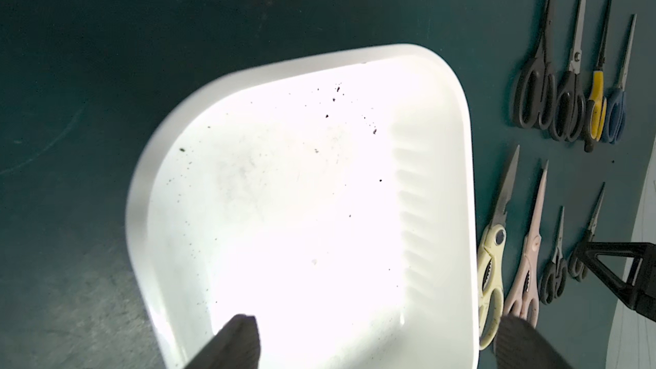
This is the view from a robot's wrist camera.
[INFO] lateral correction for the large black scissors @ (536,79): right
